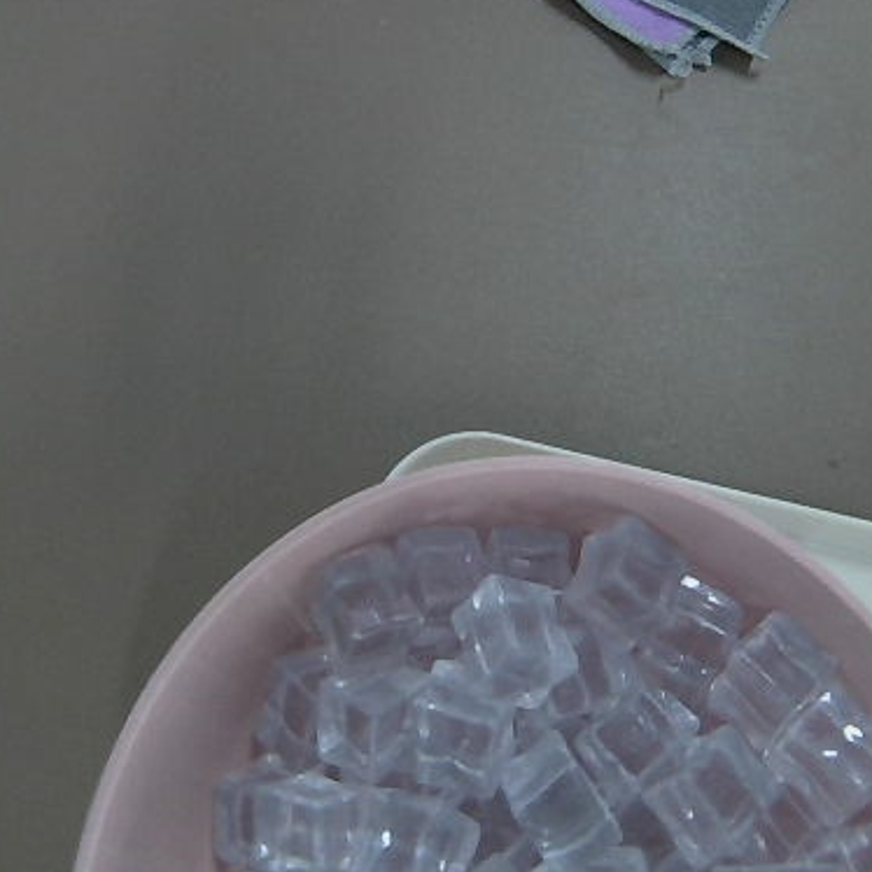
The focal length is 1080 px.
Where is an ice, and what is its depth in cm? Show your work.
Pixel: (777, 667)
Endpoints: (728, 720), (808, 635)
Span in the image = √((808 − 728)² + (720 − 635)²) = 117 px
Actual span ≈ 2.9 cm
Depth = focal length × actual span / span in the image = 1080 × 2.9 / 117 = 26.8 cm
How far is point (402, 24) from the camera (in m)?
0.441
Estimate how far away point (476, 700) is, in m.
0.263
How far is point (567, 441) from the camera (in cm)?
37.2
